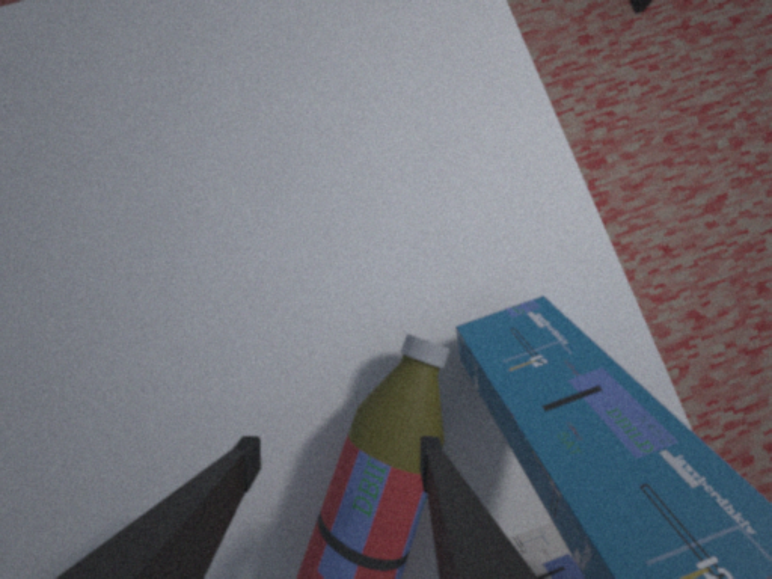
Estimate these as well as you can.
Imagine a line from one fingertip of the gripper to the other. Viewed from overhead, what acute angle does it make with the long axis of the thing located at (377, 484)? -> 70 degrees
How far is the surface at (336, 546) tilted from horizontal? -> 30 degrees
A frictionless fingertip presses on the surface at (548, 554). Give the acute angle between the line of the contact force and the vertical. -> 90 degrees
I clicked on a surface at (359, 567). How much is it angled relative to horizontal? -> 0 degrees
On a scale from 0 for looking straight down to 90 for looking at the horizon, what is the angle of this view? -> 7 degrees
